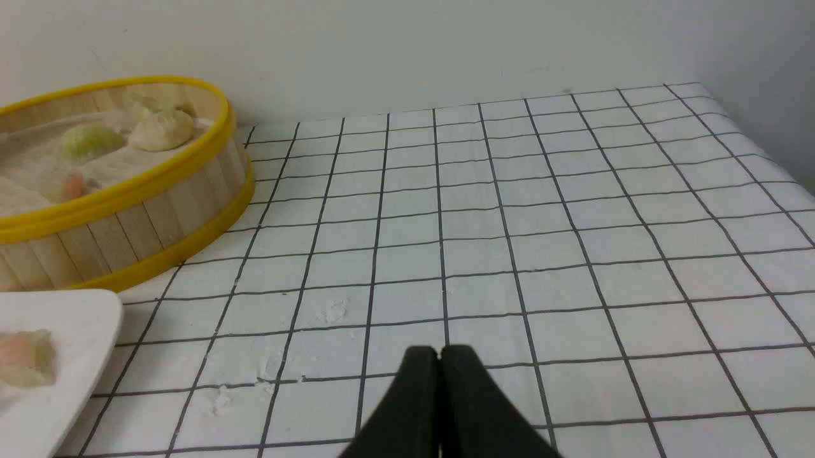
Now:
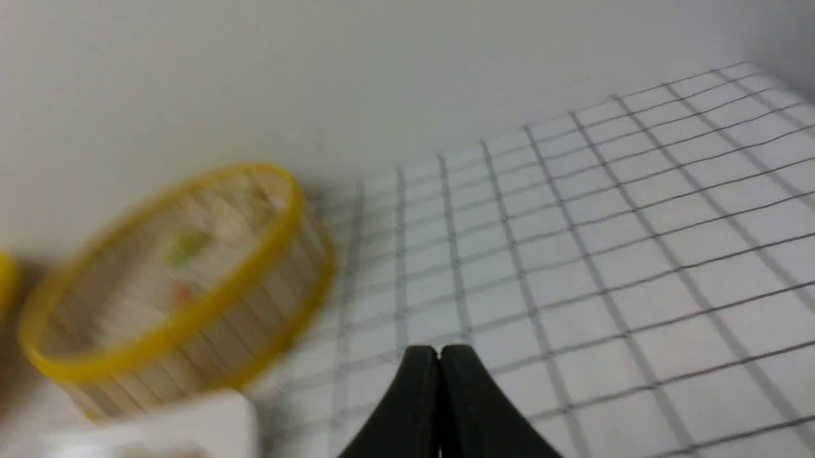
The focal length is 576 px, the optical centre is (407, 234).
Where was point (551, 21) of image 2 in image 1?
[525, 1]
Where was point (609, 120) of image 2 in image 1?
[558, 113]
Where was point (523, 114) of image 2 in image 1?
[477, 90]
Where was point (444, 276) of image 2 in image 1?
[367, 229]
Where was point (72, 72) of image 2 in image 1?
out of view
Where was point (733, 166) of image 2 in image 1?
[664, 179]
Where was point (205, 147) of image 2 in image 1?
[136, 43]
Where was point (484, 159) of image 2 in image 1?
[431, 126]
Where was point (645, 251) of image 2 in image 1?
[568, 241]
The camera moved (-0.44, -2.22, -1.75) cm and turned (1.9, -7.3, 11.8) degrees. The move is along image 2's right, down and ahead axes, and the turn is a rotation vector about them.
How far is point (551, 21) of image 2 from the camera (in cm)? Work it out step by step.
Same point in image 1: (525, 1)
Lens distortion: small
Corrected for the turn = (525, 1) rotated by (-1.9, 7.3, -11.8) degrees = (551, -11)
Shift in y = -11 - 21 = -32 px
Pixels from centre = -11 - 234 = -245 px
Depth = (focal length * move down - pixels from centre * move ahead) / shift = (576 * (-2.22) - (-245) * (-1.75)) / (-32) = (-1278.72 - 428.75) / (-32) = -1707.47 / (-32) = 53.4 cm
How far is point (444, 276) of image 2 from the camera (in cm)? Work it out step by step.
Same point in image 1: (367, 229)
Lens distortion: small
Corrected for the turn = (367, 229) rotated by (-1.9, 7.3, -11.8) degrees = (442, 249)
Shift in y = 249 - 276 = -27 px
Pixels from centre = 249 - 234 = 15 px
Depth = (focal length * move down - pixels from centre * move ahead) / shift = (576 * (-2.22) - 15 * (-1.75)) / (-27) = (-1278.72 - (-26.25)) / (-27) = -1252.47 / (-27) = 46.4 cm
